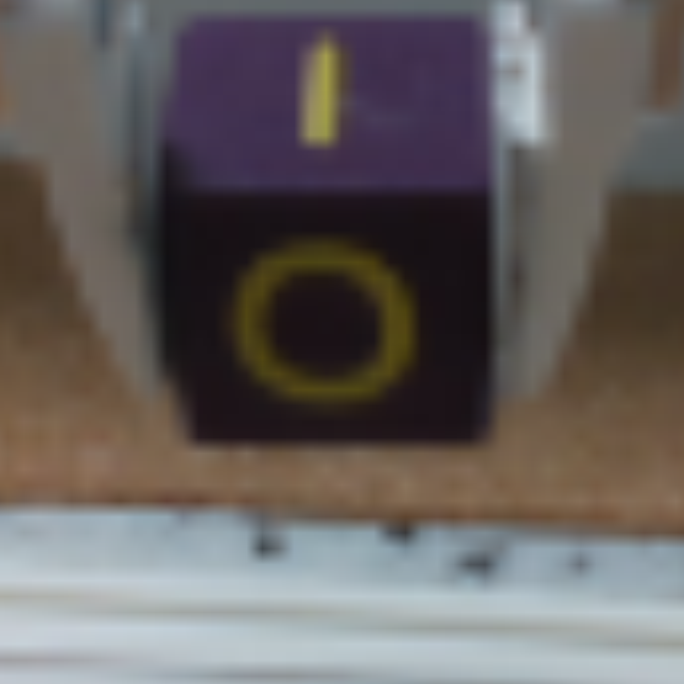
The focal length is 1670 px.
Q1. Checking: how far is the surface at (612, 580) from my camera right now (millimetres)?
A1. 266

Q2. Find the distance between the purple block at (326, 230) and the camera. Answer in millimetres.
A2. 184

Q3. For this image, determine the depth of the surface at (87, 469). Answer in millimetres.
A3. 285

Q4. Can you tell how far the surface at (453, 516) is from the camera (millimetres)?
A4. 269

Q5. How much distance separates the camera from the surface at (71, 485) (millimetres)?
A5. 279

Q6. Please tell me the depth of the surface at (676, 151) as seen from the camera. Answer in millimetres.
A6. 557

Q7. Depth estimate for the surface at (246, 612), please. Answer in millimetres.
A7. 258

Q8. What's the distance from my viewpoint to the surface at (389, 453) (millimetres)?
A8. 295

